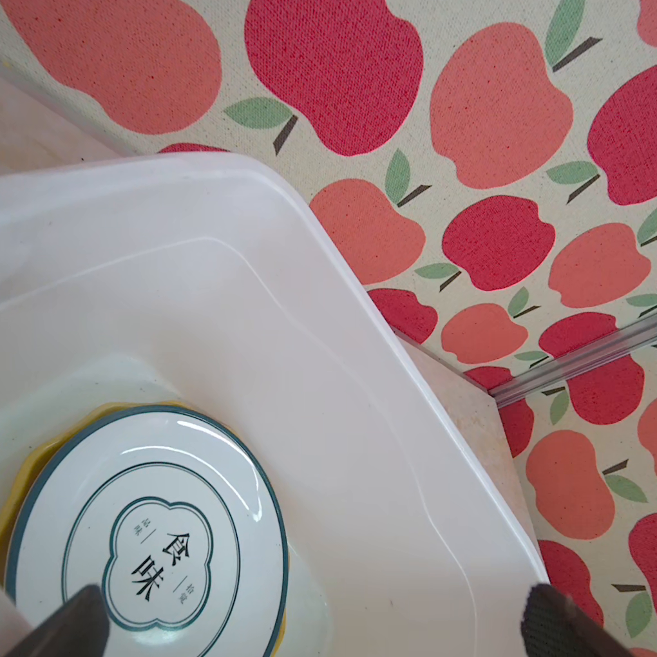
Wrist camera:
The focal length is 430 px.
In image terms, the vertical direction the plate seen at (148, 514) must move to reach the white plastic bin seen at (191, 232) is up.
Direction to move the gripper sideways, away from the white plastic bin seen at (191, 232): right.
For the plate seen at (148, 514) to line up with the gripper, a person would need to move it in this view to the right.
